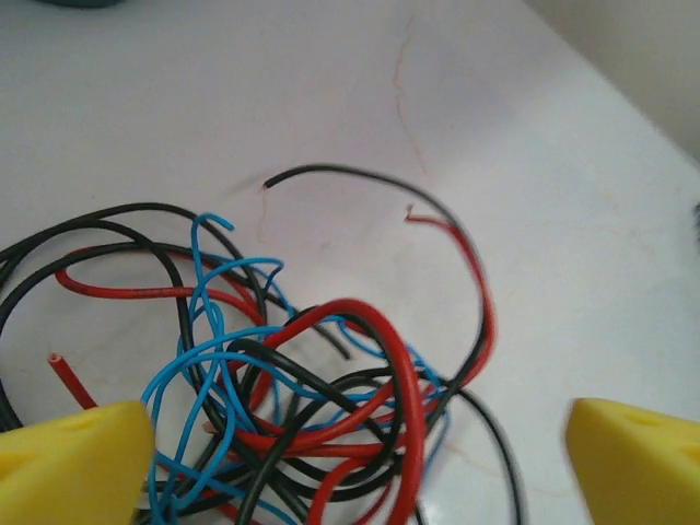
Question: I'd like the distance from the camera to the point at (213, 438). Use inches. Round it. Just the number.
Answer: 6

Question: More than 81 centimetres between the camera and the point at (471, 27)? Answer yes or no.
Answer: No

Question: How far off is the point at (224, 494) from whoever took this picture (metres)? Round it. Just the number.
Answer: 0.14

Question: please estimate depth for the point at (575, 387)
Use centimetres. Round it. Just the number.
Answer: 23

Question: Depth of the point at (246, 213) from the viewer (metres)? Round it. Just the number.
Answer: 0.19

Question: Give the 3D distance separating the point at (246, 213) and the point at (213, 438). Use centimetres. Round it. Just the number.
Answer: 10

